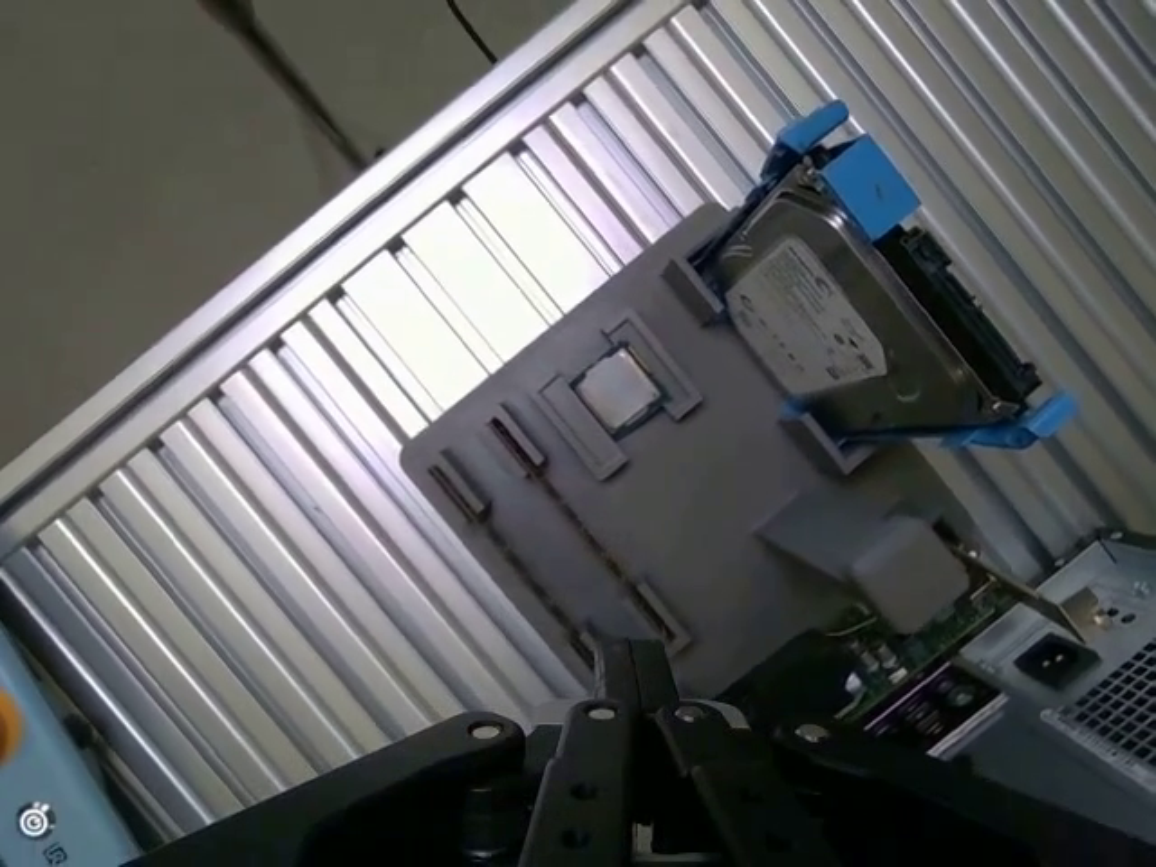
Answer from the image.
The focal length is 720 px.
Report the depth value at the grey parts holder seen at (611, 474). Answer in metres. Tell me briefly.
0.352 m from the camera.
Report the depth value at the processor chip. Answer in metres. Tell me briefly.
0.345 m from the camera.
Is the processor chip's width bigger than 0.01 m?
yep
